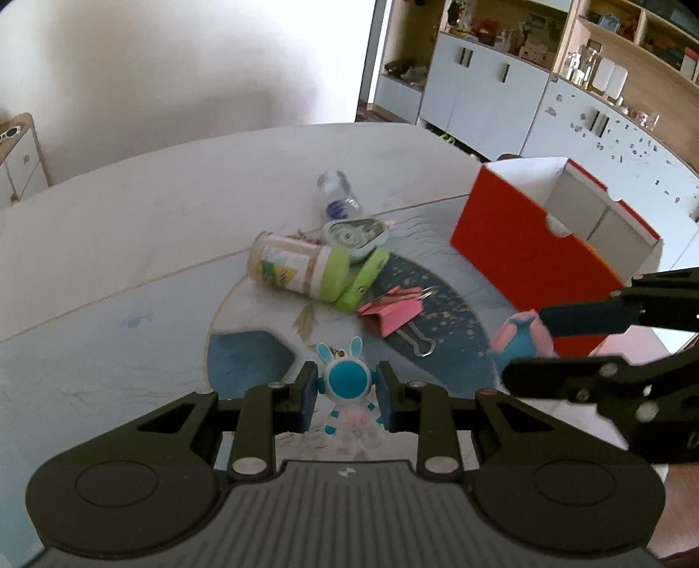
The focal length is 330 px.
point (432,96) camera depth: 2105 mm
pale table (x, y): (131,227)
distance camera to point (118,206): 326 mm
